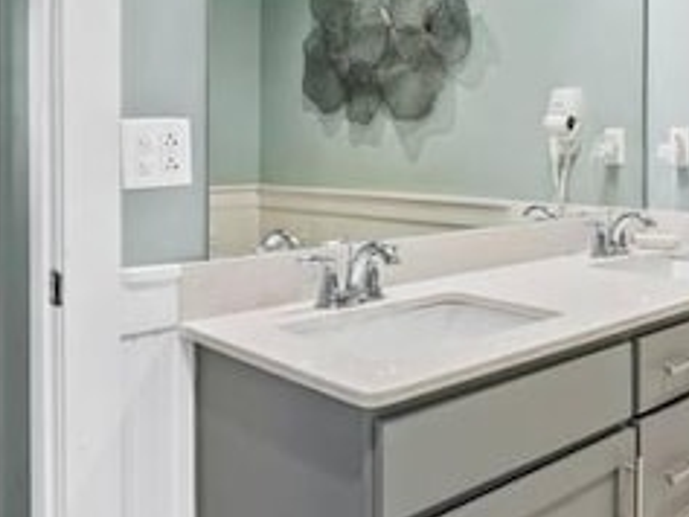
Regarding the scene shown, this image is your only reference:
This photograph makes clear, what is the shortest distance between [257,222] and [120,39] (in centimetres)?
44

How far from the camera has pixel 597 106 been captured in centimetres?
241

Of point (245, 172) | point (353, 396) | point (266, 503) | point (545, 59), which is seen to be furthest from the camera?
point (545, 59)

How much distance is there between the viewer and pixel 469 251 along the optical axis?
2123 mm

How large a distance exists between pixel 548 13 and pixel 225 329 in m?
1.39

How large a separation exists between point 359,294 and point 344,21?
0.64 m

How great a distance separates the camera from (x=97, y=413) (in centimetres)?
153

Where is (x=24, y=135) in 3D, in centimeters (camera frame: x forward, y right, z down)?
(178, -62, -26)

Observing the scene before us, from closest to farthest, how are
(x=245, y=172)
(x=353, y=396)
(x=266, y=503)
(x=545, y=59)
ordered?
(x=353, y=396), (x=266, y=503), (x=245, y=172), (x=545, y=59)

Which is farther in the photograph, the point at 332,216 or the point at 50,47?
the point at 332,216

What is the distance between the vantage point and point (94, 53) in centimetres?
144

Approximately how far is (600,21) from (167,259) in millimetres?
1542

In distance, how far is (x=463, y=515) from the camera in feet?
4.22

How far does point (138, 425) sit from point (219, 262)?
0.31 metres

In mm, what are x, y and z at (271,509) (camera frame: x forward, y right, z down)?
(1412, -101, 389)

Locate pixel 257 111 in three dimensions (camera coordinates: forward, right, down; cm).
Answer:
(171, -17, -30)

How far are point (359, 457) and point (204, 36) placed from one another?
84 cm

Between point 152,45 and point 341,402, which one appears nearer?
point 341,402

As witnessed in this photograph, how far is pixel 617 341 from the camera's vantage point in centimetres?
151

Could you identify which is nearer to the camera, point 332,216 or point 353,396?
point 353,396

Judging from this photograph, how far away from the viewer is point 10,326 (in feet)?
6.35

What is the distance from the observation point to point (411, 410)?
122 centimetres

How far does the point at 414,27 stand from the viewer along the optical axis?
6.76 feet
